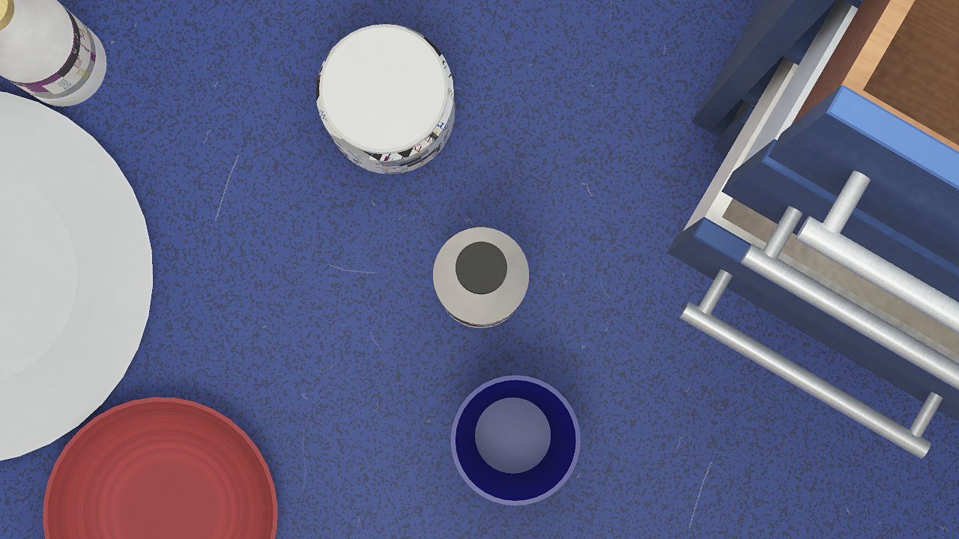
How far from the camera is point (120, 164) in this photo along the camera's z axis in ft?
4.592

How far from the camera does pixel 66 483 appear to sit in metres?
1.362

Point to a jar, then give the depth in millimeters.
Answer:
(386, 98), 1287 millimeters

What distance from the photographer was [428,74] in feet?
4.225

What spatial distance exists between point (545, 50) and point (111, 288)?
341mm

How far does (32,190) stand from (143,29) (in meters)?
0.135

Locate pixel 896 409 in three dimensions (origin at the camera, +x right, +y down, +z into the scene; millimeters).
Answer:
(287, 96, 1392)

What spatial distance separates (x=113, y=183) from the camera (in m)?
1.382

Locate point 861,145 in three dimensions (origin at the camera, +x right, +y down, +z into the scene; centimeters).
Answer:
(14.2, -4.6, 75.3)

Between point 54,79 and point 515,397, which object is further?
point 515,397

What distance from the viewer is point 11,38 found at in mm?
1215

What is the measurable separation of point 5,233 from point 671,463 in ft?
1.594

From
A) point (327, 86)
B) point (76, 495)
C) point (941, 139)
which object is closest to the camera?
point (941, 139)

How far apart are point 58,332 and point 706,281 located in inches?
17.65

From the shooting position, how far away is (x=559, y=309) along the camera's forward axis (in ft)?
4.576

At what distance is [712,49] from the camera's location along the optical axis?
55.29 inches

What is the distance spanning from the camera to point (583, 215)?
4.587ft

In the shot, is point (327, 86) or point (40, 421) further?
point (40, 421)
